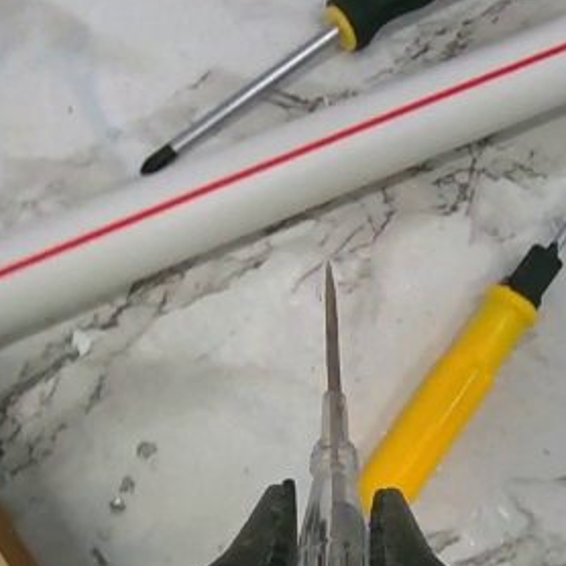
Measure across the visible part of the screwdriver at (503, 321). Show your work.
Real size: about 1.6 cm
Endpoints: (480, 305), (522, 334)
Size in the image = sqrt((522 - 480)^2 + (334 - 305)^2) = 51 px
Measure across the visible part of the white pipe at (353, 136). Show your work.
Real size: about 2.3 cm
Endpoints: (340, 104), (371, 181)
Size in the image = sqrt((371 - 340)^2 + (181 - 104)^2) = 83 px
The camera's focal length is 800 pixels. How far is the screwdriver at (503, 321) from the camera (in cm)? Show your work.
Distance from the camera = focal length * real size / size in the image = 800 * 1.6 / 51 = 25.1 cm
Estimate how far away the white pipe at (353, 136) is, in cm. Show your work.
Distance from the camera = focal length * real size / size in the image = 800 * 2.3 / 83 = 22.2 cm
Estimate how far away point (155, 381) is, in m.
0.24
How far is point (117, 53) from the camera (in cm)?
24.0
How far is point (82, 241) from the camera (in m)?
0.21
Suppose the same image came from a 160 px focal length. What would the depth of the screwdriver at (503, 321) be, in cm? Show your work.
Distance from the camera = focal length * real size / size in the image = 160 * 1.6 / 51 = 5.0 cm
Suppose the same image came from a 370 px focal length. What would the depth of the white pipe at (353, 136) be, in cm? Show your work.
Distance from the camera = focal length * real size / size in the image = 370 * 2.3 / 83 = 10.3 cm
